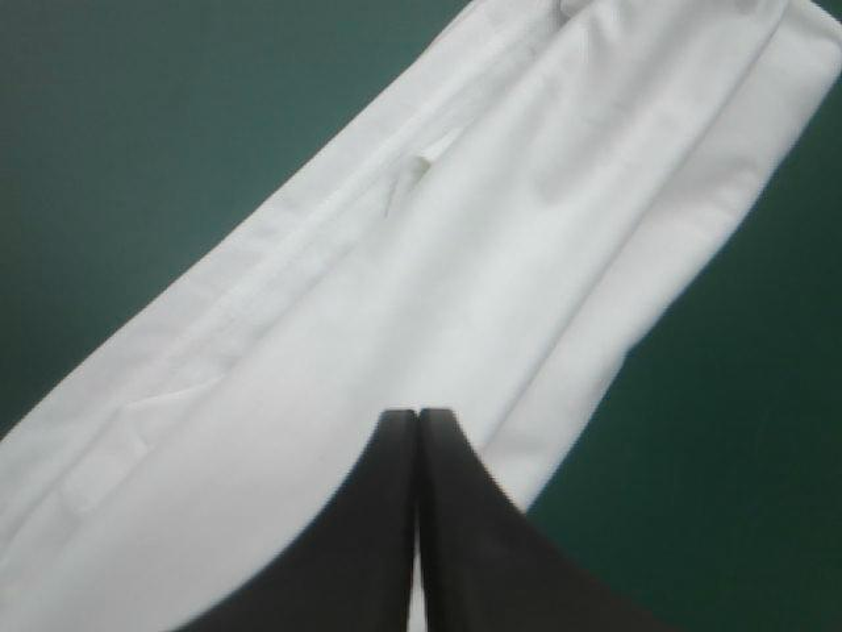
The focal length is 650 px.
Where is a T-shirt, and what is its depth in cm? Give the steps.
Position in the image: (434, 252)
Endpoints: (287, 183), (553, 471)
Size in pixels = √((553 - 287)² + (471 - 183)²) = 392 px
Actual size ≈ 14.6 cm
Depth = focal length × actual size / size in pixels = 650 × 14.6 / 392 = 24.2 cm
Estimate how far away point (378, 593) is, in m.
0.064
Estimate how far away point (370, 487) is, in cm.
8.7
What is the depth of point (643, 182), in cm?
27.5
